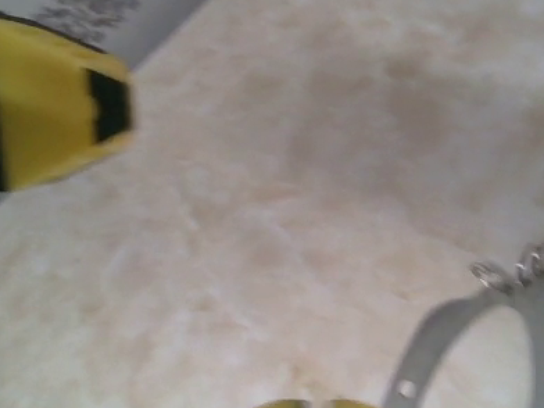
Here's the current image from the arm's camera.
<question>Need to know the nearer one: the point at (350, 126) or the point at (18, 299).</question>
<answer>the point at (350, 126)</answer>
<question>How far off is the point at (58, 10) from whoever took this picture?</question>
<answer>652 millimetres</answer>
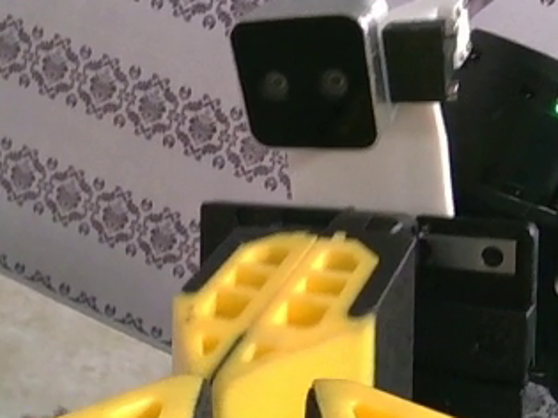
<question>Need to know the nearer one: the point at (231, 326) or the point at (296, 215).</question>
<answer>the point at (231, 326)</answer>
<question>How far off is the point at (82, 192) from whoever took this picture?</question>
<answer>775 millimetres</answer>
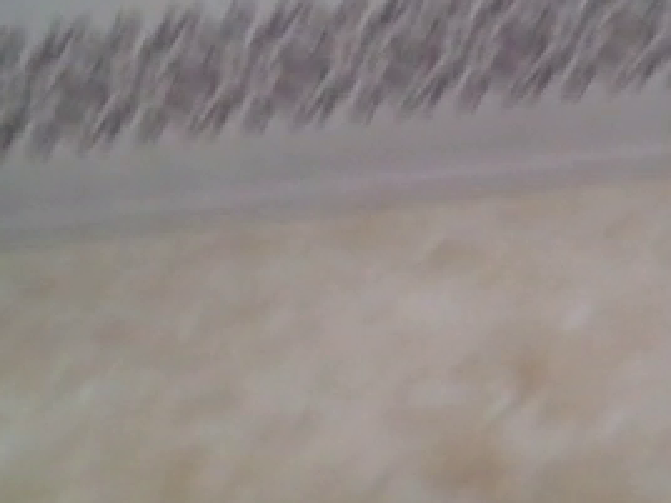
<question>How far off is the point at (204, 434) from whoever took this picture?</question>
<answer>405 millimetres</answer>
